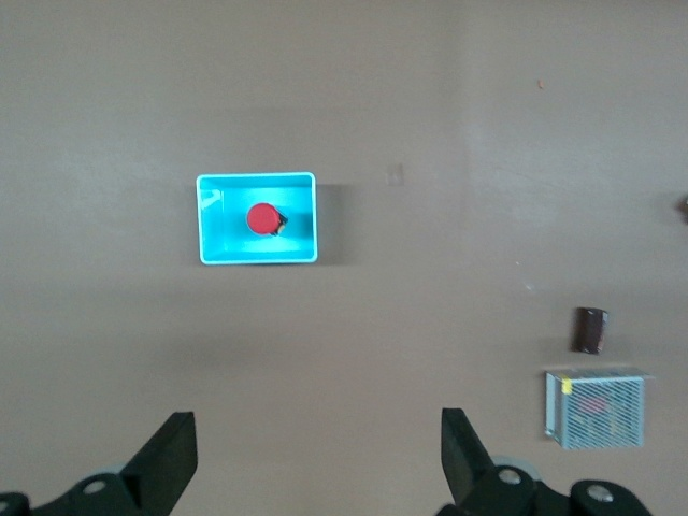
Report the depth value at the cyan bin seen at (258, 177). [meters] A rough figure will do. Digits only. 0.53
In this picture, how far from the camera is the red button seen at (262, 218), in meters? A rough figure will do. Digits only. 0.50
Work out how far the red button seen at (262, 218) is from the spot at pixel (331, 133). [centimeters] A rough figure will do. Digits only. 16
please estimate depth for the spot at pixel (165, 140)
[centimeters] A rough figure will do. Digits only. 57
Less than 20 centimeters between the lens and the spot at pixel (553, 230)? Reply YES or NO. NO
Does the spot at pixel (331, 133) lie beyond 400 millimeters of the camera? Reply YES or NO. YES
